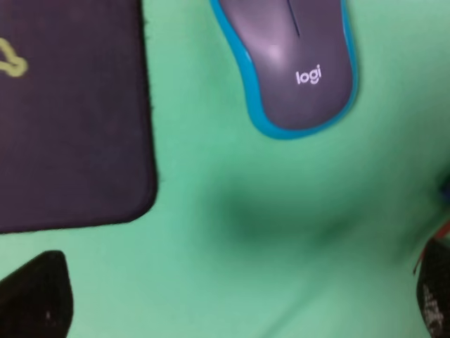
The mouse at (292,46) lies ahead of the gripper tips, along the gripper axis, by 3.1 in.
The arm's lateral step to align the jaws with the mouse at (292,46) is 0.9 in right.
